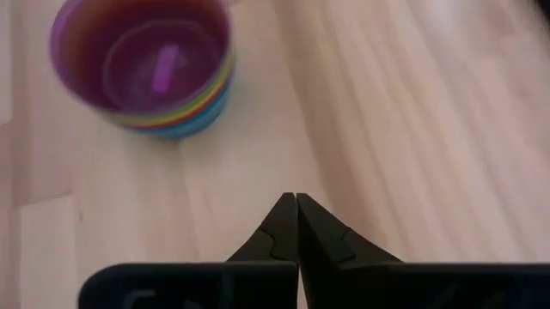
(1) How far off is the purple bowl at pixel (143, 62) from whoever took this picture? I need it in m.
Solution: about 0.229 m
(2) How far off is the spot at (348, 207) from whoever took this picture? I need it in m.
Solution: about 0.232 m
(3) How far off is the spot at (102, 257) from whoever took this picture? I need it in m.
Solution: about 0.213 m
(4) How far off is the spot at (164, 134) from whoever took this picture? I need it in m.
Solution: about 0.205 m
(5) How far off is the spot at (204, 67) from whoever took this picture? I need it in m.
Solution: about 0.225 m
(6) How far off is the spot at (79, 79) from whoever took this picture? I need it in m.
Solution: about 0.192 m
(7) Tell me how far into the scene the spot at (285, 115) sits, measured from the camera. I need it in m.
Solution: about 0.252 m
